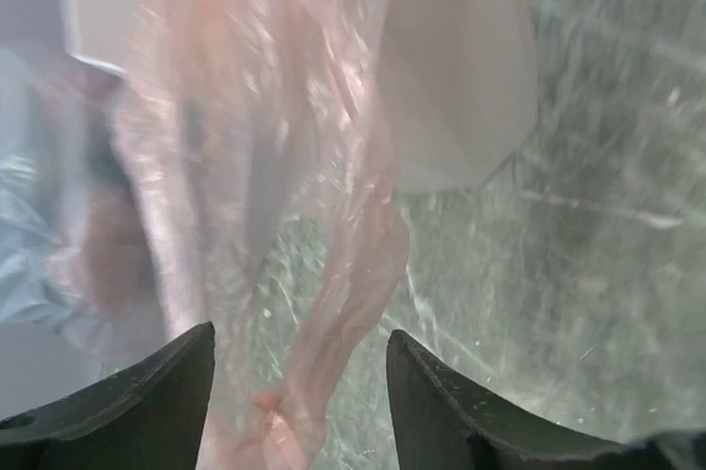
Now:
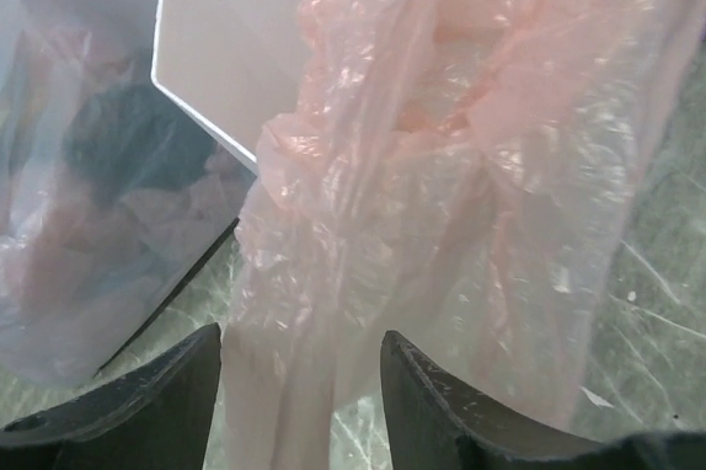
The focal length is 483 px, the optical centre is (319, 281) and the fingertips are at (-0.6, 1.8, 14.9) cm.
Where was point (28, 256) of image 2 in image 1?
[85, 258]
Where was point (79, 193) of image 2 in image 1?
[113, 197]
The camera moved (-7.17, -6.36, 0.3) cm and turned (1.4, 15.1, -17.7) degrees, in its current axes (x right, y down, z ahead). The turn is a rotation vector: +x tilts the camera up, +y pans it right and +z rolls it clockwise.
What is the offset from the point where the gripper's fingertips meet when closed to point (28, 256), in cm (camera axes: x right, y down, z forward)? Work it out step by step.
Same point in image 1: (85, 258)
Lens distortion: small
Corrected for the turn = (85, 258) rotated by (-1.4, -15.1, 17.7) degrees = (-75, 162)
Disparity in x = -75 - 28 = -103 px
Pixels from centre = -75 - 319 = -394 px
Depth = (focal length * move right - pixels from centre * move ahead) / disparity = (483 * (-7.17) - (-394) * 0.3) / (-103) = (-3463.11 - (-118.2)) / (-103) = -3344.91 / (-103) = 32.5 cm
Right of the camera: about -19.8 cm
Down from the camera: about -1.7 cm
From the fingertips = (right, down, depth) - fingertips = (-19.8, -1.7, 32.5) - (-0.6, 1.8, 14.9) = (-19.2, -3.5, 17.6) cm
Between the fingers? no
